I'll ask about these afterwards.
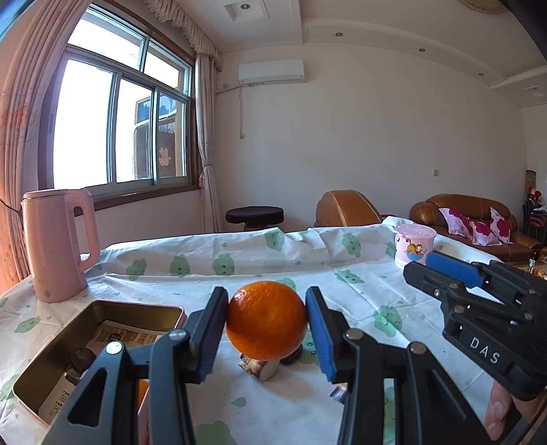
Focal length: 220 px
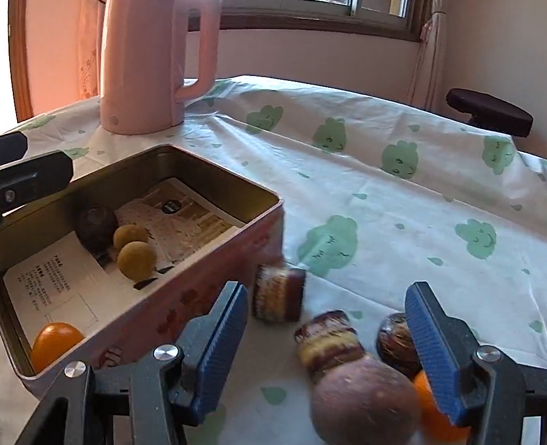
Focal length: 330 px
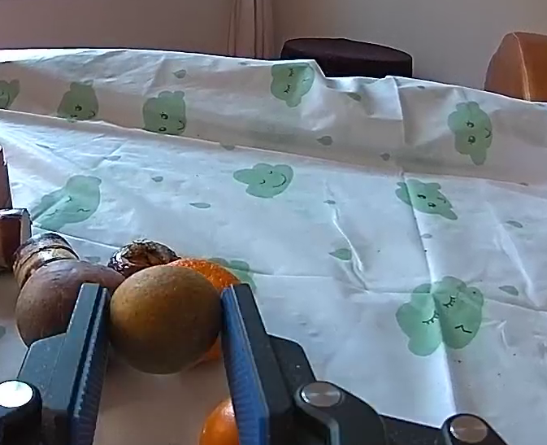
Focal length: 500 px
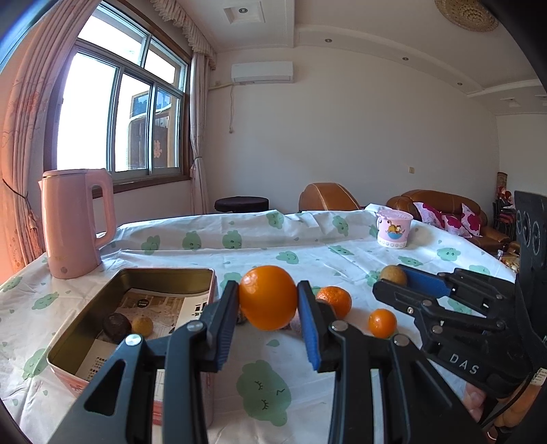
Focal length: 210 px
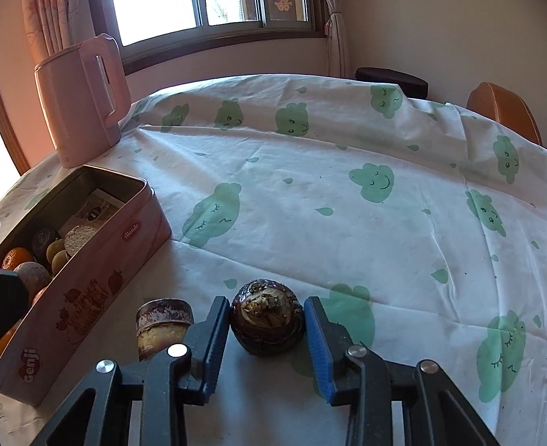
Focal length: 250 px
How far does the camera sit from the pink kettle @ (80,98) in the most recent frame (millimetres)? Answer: 270
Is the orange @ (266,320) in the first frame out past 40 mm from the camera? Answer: yes
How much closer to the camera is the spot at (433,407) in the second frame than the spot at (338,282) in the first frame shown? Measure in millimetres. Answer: 253
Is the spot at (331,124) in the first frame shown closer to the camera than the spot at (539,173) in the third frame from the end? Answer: no
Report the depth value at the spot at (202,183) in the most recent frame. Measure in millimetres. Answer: 226
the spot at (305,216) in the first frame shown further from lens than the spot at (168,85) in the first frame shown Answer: yes
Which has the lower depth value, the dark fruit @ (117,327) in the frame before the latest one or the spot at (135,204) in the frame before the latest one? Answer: dark fruit @ (117,327) in the frame before the latest one
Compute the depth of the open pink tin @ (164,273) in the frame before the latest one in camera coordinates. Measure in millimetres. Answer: 262
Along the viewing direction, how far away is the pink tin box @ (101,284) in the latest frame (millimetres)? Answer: 130
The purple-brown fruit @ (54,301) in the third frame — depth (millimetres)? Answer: 165
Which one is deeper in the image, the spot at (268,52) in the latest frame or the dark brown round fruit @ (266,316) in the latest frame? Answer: spot at (268,52) in the latest frame
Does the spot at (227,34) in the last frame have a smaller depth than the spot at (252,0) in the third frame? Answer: yes
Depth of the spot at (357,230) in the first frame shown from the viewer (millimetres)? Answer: 509
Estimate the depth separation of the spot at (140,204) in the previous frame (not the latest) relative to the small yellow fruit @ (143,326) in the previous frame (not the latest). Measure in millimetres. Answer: 1242
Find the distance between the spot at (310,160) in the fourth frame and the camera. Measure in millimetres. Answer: 2423
